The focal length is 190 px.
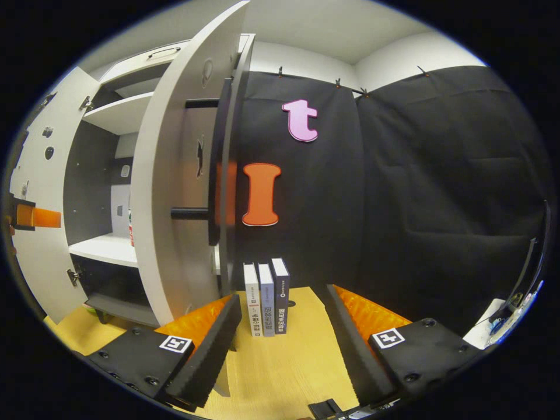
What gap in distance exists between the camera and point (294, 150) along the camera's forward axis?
823mm

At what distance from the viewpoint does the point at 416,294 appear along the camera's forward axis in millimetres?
595

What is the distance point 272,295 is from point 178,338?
43.8 cm

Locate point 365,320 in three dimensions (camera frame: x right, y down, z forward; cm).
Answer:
(5.2, 7.5, 8.4)

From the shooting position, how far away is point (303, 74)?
906 mm

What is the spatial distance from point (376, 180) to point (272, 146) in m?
0.565

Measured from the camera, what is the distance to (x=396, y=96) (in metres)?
0.667

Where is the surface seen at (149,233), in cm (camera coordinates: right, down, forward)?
(-8.0, 1.5, 9.2)

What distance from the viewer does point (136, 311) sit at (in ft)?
1.151

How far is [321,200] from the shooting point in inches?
34.02

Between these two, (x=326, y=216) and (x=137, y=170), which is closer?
(x=137, y=170)

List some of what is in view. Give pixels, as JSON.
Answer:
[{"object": "tabletop", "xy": [282, 361]}]

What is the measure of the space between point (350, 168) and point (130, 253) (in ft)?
3.260

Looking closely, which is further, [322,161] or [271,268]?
[322,161]

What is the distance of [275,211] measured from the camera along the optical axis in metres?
0.814

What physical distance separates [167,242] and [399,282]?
3.141 feet

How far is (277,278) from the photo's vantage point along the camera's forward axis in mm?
452

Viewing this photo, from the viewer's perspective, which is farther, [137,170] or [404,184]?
[404,184]
